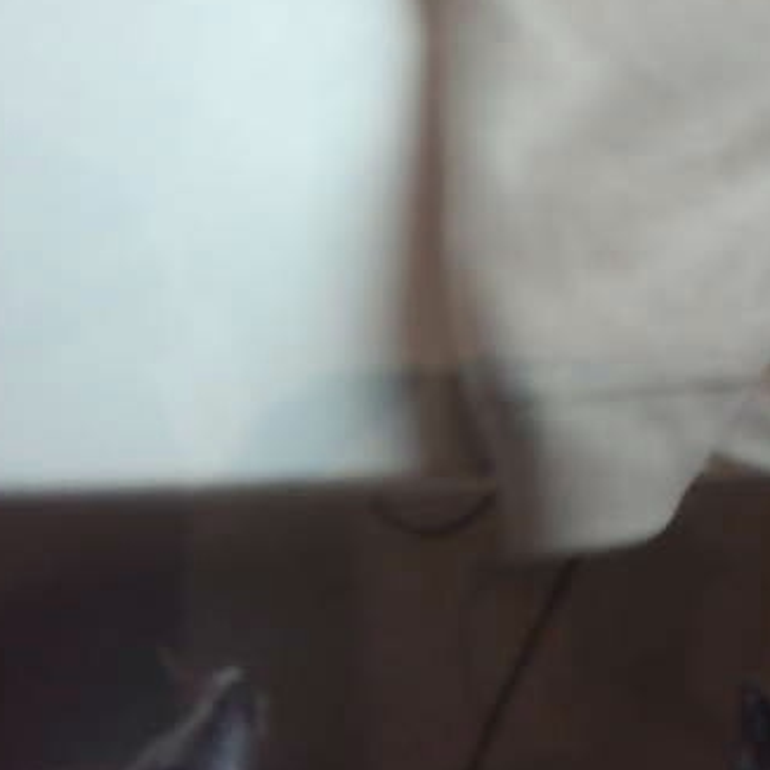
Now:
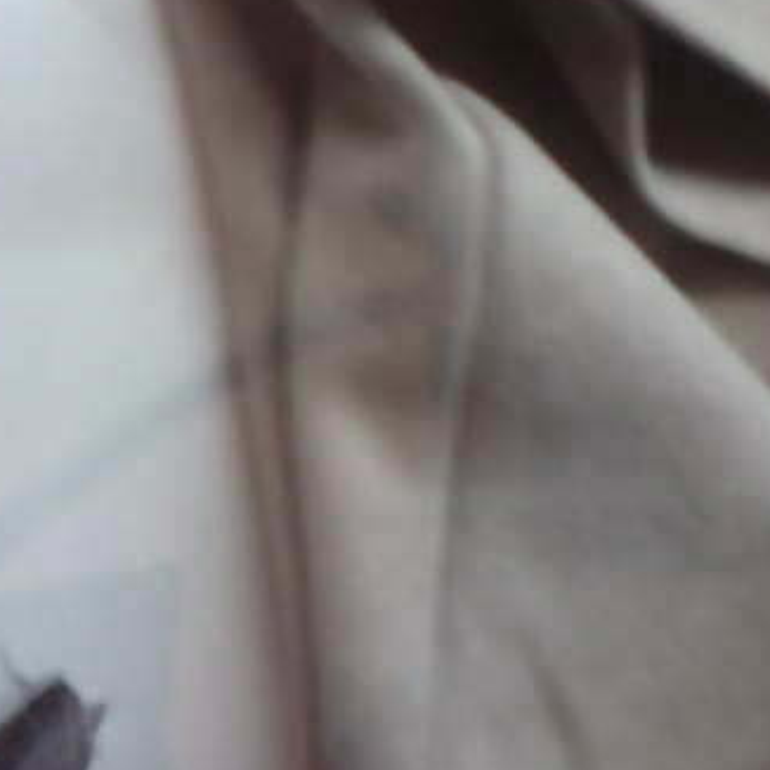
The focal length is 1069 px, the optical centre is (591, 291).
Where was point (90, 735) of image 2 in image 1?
on the gripper
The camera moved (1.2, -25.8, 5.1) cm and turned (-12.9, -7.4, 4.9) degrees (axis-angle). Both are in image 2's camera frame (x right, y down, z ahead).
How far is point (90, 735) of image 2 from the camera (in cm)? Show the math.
Match in image 1: it moves with the camera, so can't triangulate
Depth by eye ≈ 9.0 cm
